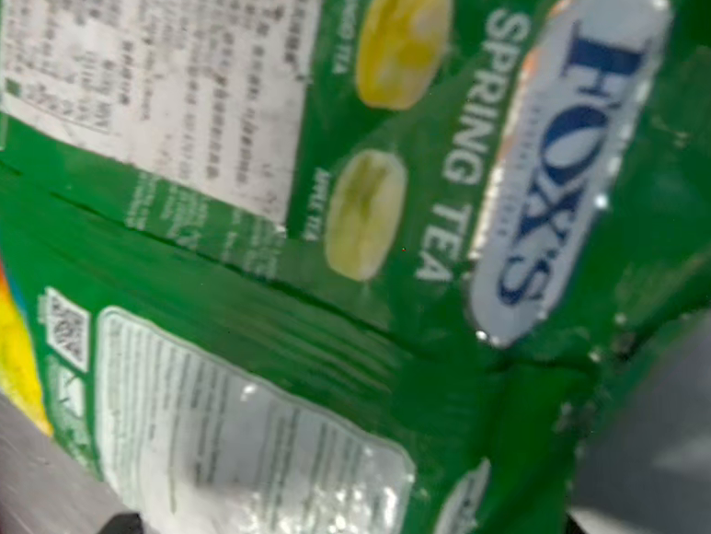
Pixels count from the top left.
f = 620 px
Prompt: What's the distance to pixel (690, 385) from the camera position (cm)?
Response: It's 9.3 cm away.

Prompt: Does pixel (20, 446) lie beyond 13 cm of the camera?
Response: yes

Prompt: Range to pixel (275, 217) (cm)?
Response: The depth is 8.2 cm.

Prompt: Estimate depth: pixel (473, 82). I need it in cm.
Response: Around 6.6 cm.

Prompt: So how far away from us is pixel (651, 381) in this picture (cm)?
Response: Pixel (651, 381) sits about 9.5 cm away.

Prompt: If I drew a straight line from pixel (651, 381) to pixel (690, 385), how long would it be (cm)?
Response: Around 0.5 cm.

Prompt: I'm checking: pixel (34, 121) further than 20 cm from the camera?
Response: no

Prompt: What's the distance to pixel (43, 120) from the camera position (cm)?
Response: Pixel (43, 120) sits about 9.9 cm away.

